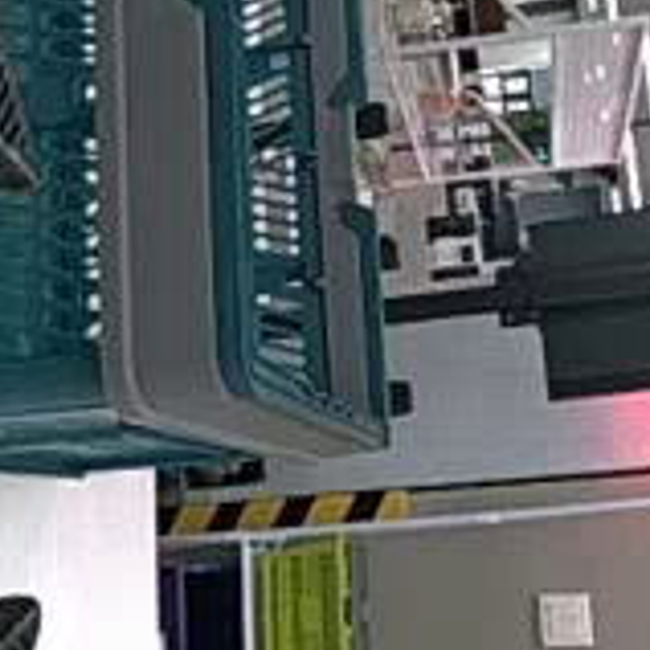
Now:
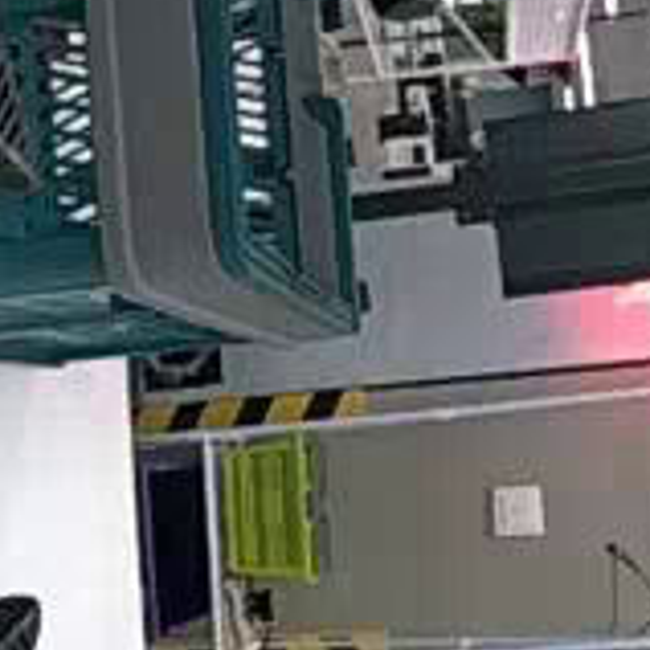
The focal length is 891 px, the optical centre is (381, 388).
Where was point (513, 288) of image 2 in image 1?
[559, 390]
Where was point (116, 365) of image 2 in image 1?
[141, 475]
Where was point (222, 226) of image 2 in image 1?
[229, 344]
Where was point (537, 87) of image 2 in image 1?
[584, 189]
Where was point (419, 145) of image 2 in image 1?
[467, 245]
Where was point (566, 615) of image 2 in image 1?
out of view
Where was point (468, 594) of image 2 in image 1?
out of view
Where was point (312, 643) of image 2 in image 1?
out of view
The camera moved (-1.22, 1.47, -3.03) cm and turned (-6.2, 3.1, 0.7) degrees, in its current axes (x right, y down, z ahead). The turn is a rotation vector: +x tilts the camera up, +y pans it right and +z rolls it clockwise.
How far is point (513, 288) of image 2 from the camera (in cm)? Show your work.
Same point in image 1: (559, 390)
Lens distortion: small
With the camera's turn undone = (559, 390) rotated by (6.2, -3.1, -0.7) degrees = (510, 292)
Disparity in y = 292 − 288 = 4 px, too small to triangulate
Depth ≈ 172.4 cm
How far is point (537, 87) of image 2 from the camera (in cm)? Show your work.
Same point in image 1: (584, 189)
Lens distortion: small
With the camera's turn undone = (584, 189) rotated by (6.2, -3.1, -0.7) degrees = (536, 85)
Disparity in y = 85 − 87 = -2 px, too small to triangulate
Depth ≈ 532.2 cm
